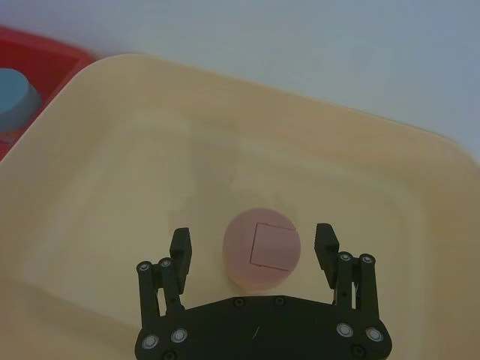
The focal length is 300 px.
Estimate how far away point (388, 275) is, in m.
0.268
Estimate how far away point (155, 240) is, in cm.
26.7
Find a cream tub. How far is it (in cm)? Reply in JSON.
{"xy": [112, 149], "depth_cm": 30.1}
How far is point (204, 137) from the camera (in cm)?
31.6
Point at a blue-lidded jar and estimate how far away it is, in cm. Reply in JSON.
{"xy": [11, 97], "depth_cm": 22.2}
